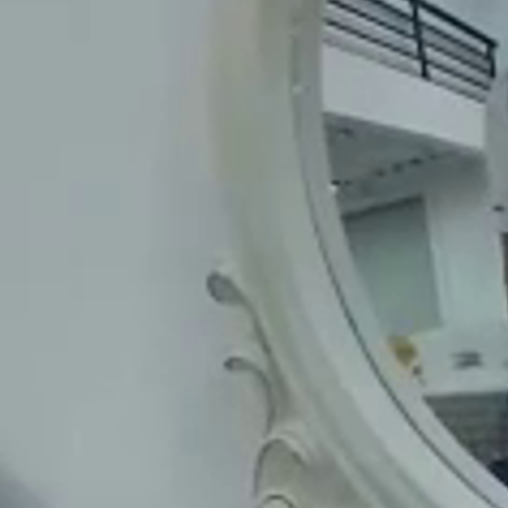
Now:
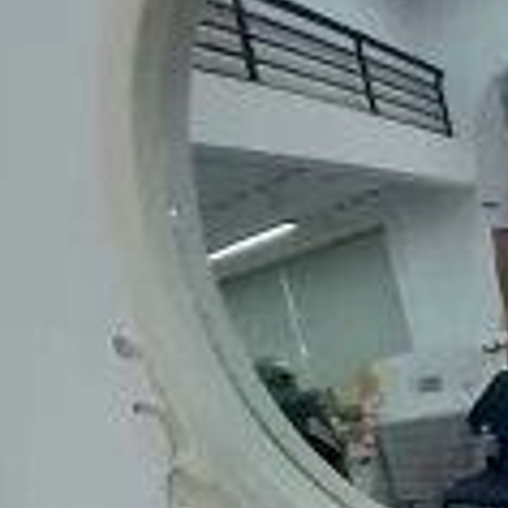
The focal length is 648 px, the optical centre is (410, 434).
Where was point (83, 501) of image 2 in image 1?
[146, 470]
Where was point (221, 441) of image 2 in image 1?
[340, 411]
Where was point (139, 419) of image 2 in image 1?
[231, 377]
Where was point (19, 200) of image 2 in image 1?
[93, 105]
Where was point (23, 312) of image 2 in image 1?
[87, 240]
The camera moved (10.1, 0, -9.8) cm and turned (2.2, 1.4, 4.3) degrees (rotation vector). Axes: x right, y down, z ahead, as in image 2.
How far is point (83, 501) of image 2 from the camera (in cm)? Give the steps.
In image 1: (146, 470)
Lens distortion: too large to triangulate
Depth by eye ≈ 67.5 cm
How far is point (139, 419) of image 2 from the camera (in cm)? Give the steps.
In image 1: (231, 377)
Lens distortion: too large to triangulate
Depth by eye ≈ 58.4 cm
